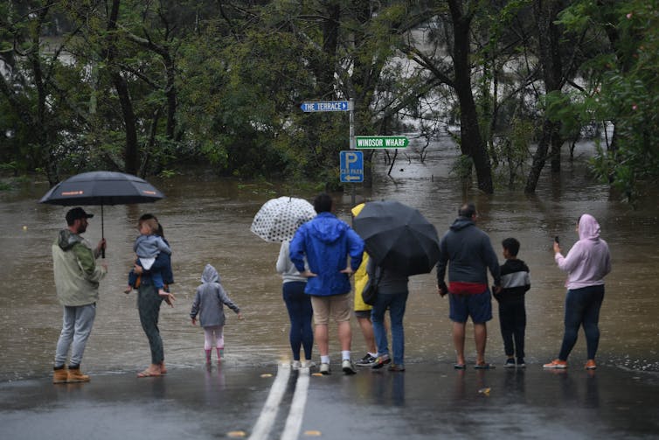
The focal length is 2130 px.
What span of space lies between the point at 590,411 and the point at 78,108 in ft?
181

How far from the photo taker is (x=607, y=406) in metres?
15.6

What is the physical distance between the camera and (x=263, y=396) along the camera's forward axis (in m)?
16.4

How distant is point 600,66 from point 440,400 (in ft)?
83.4

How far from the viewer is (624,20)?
3142 cm

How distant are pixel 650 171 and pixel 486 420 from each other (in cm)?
780

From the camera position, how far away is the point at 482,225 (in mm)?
45781

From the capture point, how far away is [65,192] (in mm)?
19297

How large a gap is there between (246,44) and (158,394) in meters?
37.9

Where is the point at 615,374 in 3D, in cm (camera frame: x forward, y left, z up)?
(1928, -259, -140)

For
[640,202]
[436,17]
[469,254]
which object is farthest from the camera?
[436,17]

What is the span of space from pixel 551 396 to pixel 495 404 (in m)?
0.87

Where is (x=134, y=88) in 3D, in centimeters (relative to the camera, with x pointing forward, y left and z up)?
(7856, 720, 483)

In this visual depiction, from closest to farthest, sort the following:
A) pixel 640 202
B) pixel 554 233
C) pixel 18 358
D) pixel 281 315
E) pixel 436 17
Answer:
pixel 18 358
pixel 281 315
pixel 554 233
pixel 640 202
pixel 436 17

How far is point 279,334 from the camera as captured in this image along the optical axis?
25.1 m

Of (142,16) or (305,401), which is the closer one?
(305,401)

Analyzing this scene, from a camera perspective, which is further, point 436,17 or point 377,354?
point 436,17

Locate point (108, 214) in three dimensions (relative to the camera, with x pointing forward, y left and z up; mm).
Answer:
(51531, 5335, 127)

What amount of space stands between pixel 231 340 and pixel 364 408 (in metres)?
9.20

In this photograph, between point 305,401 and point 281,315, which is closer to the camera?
point 305,401

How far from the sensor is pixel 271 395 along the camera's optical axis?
53.8 feet

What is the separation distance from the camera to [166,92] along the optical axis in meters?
66.4

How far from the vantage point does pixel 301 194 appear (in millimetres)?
58844
